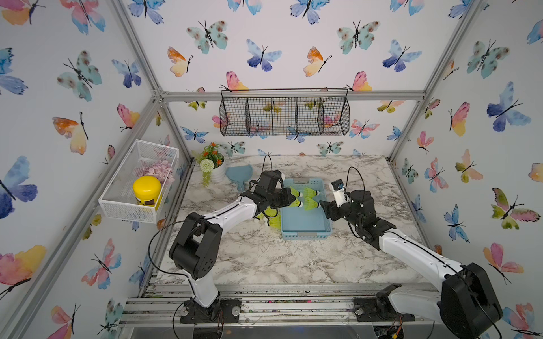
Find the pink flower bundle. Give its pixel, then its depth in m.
(163, 170), 0.705 m
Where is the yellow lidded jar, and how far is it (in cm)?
(146, 189), 64.1 cm
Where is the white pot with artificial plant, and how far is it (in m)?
(211, 161), 1.014 m
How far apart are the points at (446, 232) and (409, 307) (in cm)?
43.8
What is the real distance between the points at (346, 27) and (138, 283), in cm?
125.8
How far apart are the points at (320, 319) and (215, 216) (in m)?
0.543
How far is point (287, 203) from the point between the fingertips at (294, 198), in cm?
11.0
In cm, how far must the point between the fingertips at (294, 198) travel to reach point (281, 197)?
11.5
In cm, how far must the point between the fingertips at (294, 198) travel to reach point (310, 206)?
13.0
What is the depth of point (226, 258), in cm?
87.8
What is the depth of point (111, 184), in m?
0.627
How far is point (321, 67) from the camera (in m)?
0.887
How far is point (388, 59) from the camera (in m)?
0.860
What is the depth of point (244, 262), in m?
0.868
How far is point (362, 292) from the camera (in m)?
0.819
